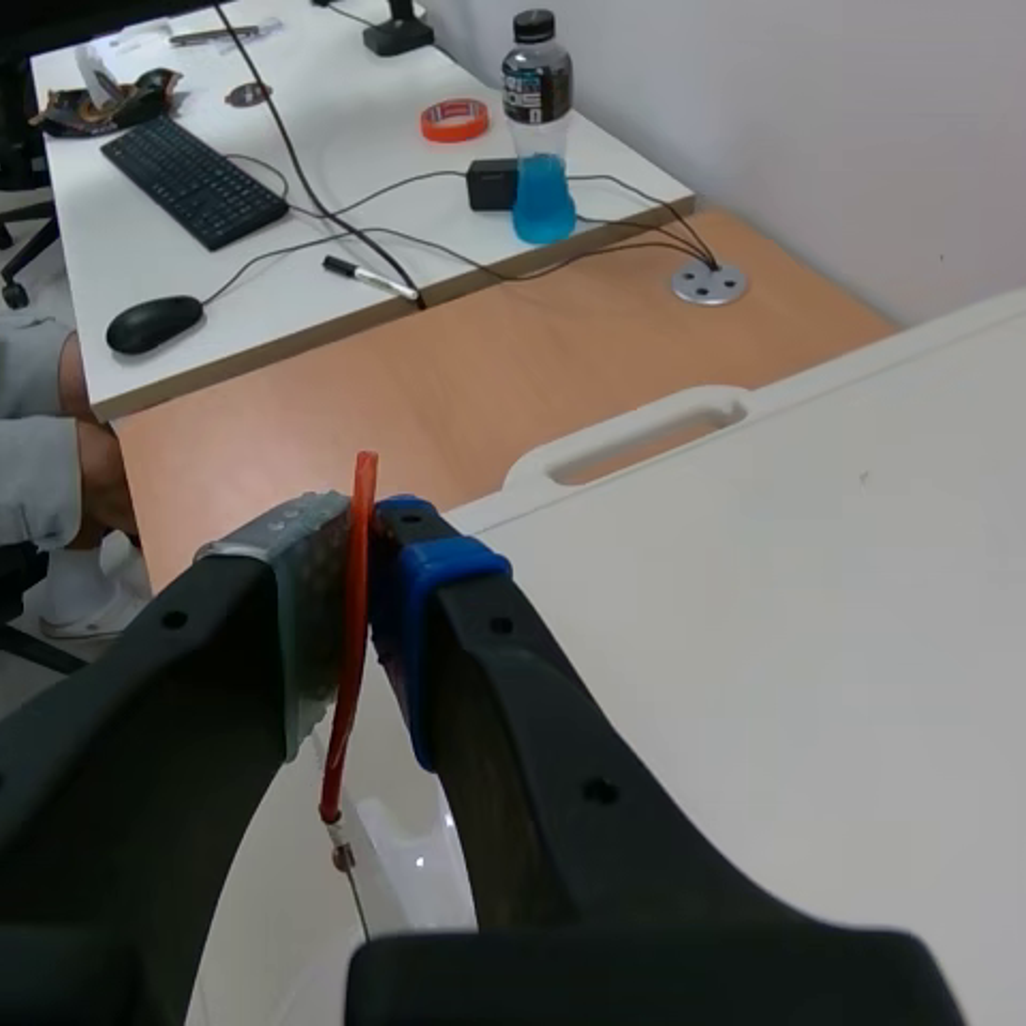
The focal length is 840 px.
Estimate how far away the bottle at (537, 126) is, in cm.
84.0
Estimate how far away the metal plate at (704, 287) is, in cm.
82.8
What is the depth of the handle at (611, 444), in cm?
43.1
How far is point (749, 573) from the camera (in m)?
0.347
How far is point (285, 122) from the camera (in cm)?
118.9
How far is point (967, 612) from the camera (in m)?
0.324
